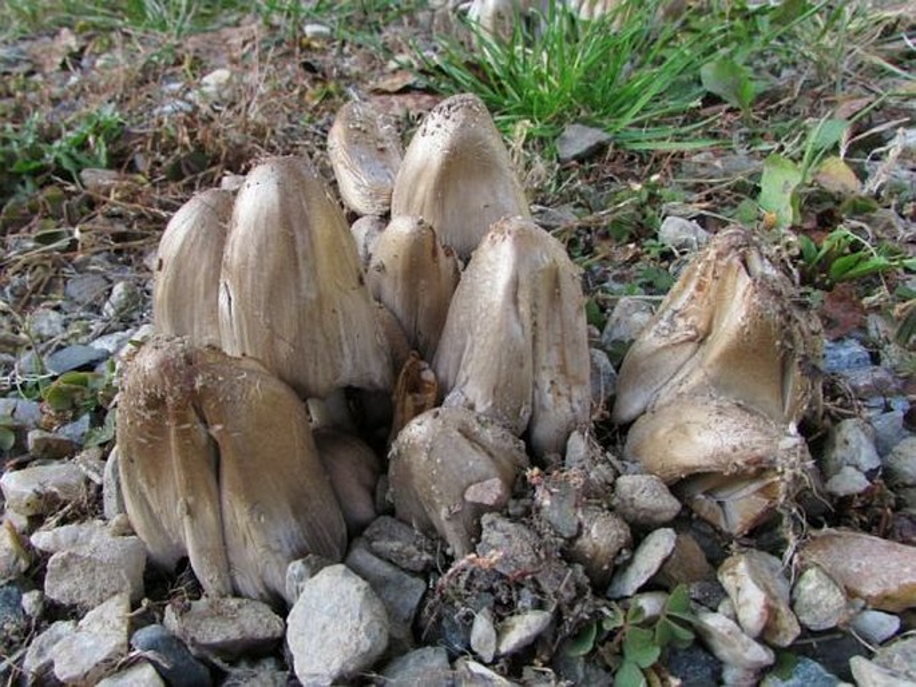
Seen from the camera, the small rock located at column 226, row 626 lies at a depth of 35.4 cm.
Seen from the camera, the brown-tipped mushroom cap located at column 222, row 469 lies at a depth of 35.1 cm.
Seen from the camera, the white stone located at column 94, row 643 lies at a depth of 35.9 cm.
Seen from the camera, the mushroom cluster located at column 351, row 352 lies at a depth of 36.6 cm.
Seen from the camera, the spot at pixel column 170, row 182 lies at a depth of 59.2 cm.
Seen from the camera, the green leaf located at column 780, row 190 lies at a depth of 49.9 cm.
